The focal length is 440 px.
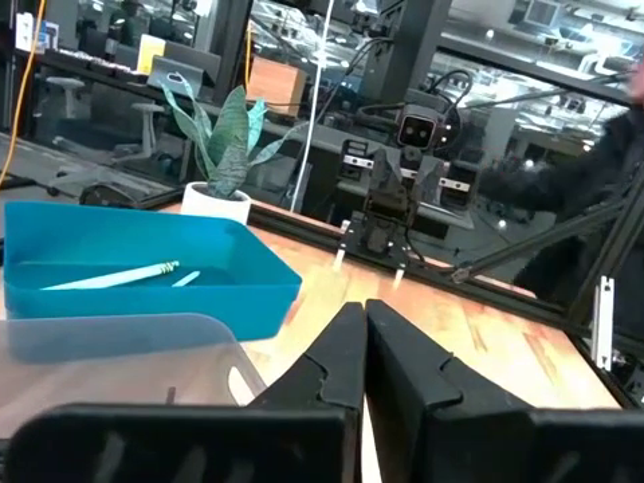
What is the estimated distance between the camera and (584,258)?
0.739 m

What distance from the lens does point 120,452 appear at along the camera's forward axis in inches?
1.42

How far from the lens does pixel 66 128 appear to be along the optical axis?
292.2 cm

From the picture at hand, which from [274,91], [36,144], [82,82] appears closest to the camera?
[274,91]

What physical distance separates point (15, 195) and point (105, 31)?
1150mm

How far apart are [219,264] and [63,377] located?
0.310 metres

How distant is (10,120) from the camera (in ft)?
9.482

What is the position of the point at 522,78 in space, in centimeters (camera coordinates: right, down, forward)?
(104.5, -84.9, 225.3)

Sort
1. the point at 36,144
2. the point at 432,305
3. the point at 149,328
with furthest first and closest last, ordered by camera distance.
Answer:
1. the point at 36,144
2. the point at 432,305
3. the point at 149,328

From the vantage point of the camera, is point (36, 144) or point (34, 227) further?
point (36, 144)

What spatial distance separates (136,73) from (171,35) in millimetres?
949

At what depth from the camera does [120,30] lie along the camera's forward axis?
2.708m

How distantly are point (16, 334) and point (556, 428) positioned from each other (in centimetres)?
29.0

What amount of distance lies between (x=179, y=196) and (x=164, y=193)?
0.036m

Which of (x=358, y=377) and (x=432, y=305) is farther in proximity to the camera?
(x=432, y=305)

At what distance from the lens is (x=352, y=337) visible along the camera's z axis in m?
0.082

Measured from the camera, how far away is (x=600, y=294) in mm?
672

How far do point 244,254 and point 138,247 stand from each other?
125mm

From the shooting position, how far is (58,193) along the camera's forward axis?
284.3cm

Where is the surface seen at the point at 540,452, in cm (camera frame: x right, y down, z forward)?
(1.8, 1.7, 3.4)

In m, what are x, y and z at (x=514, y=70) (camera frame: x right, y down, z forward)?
(0.998, -0.886, 2.242)

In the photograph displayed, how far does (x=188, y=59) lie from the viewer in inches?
81.69

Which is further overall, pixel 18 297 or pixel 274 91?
pixel 274 91
